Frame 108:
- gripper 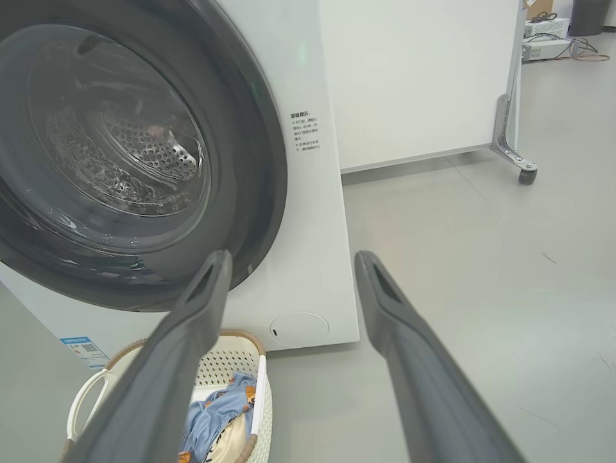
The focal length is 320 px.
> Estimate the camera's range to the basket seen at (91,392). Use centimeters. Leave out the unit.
46.4
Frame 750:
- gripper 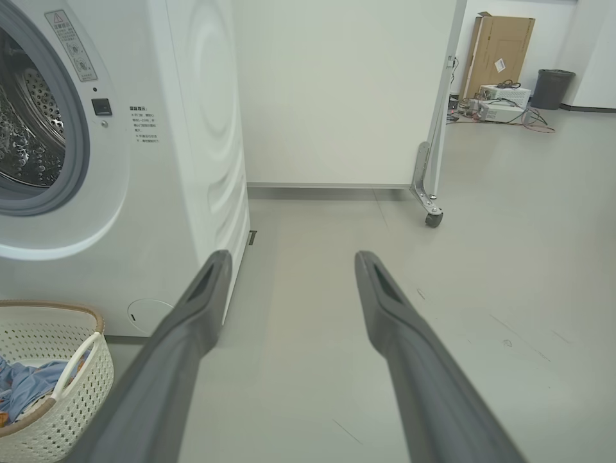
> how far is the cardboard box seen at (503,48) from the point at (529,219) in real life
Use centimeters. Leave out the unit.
227.4
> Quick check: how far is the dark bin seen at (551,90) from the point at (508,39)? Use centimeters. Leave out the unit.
51.5
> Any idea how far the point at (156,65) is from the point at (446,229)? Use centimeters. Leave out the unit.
95.4
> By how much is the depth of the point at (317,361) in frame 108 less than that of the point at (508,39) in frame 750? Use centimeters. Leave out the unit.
205.7
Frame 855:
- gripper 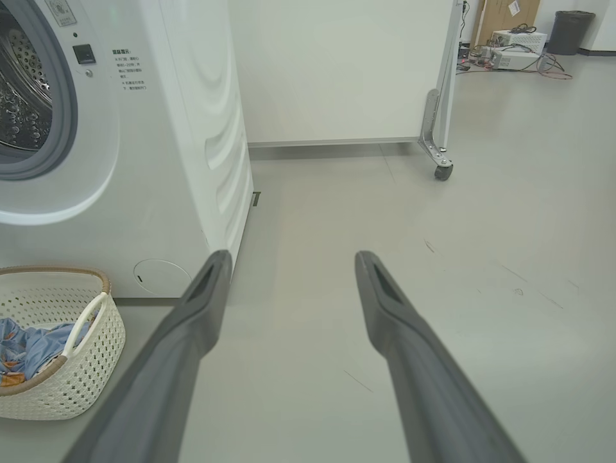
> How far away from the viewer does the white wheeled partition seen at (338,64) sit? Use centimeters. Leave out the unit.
98.8
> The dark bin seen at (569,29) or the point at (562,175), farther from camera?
dark bin seen at (569,29)
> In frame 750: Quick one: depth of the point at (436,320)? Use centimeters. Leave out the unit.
71.5
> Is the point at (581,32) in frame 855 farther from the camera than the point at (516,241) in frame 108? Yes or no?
yes
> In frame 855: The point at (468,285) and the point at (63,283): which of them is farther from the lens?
point at (468,285)
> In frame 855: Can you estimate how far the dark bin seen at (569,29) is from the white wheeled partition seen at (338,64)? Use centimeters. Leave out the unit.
247.2
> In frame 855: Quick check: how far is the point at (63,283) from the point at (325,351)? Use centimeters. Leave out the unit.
50.6
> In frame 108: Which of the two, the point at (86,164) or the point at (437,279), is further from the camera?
point at (437,279)
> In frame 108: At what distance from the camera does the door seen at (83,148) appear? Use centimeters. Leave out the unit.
41.7
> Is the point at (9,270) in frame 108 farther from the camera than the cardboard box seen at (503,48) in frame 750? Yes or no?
no
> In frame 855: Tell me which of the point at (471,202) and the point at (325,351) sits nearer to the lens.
point at (325,351)
